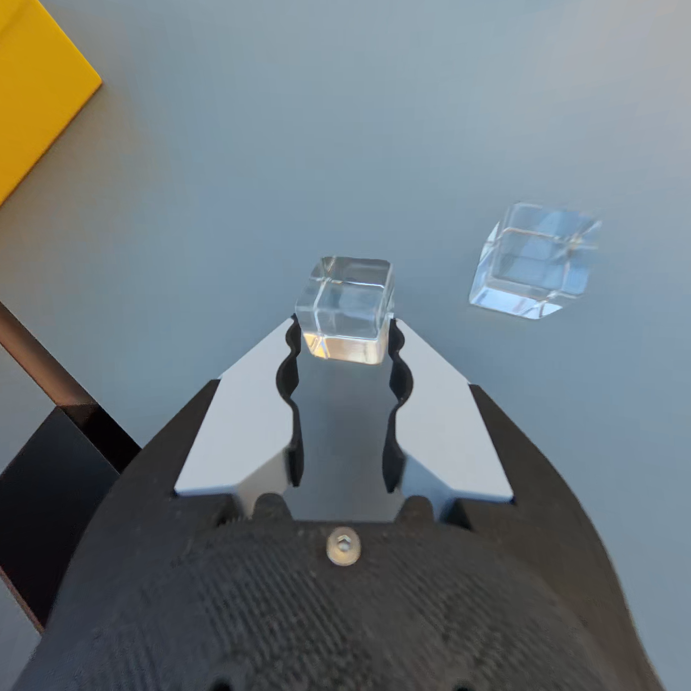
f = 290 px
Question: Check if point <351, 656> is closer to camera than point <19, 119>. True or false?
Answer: true

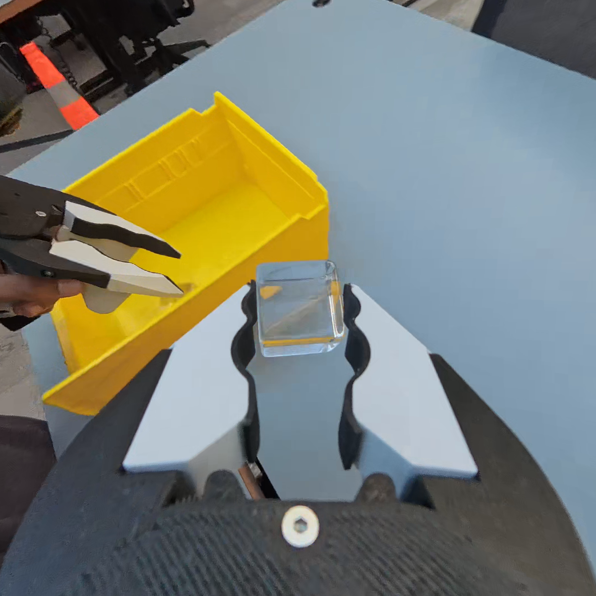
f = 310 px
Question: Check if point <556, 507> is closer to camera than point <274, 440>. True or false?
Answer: true

